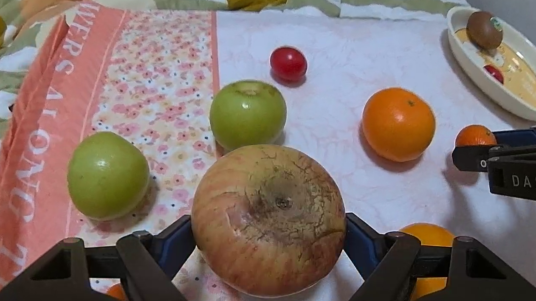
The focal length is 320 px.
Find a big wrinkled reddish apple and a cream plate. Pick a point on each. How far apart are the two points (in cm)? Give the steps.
Big wrinkled reddish apple: at (268, 213), depth ≈ 11.9 cm
Cream plate: at (526, 52), depth ≈ 33.8 cm
Difference across the image ≈ 41.7 cm
Depth difference = 33.8 − 11.9 = 21.9 cm
Distance = √(difference across the image² + depth difference²) = √(41.7² + 21.9²) = 47.1 cm
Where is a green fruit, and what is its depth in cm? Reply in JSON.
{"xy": [108, 171], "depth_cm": 16.6}
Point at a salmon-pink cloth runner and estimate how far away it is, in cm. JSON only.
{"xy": [134, 75], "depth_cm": 26.4}
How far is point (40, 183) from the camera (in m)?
0.198
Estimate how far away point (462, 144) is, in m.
0.208
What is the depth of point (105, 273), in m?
0.089
